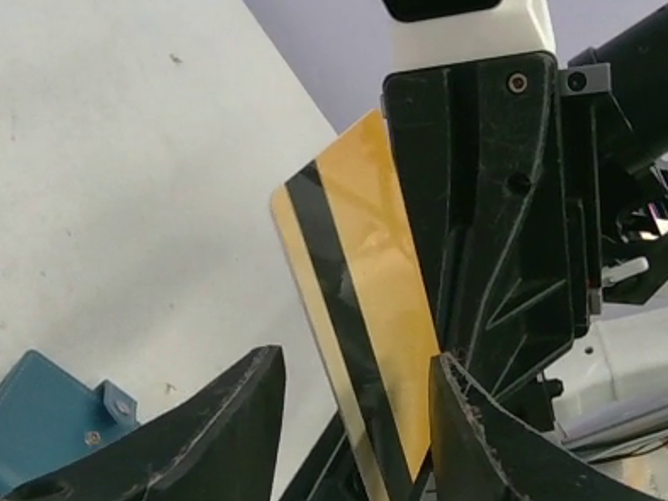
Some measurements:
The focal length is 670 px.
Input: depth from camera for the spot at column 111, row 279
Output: Around 43.4 centimetres.
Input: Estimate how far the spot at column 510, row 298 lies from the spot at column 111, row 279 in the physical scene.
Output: They're about 29.3 centimetres apart.
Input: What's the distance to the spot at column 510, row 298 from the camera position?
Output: That's 21.9 centimetres.
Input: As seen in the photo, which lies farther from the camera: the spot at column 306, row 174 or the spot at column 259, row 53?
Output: the spot at column 259, row 53
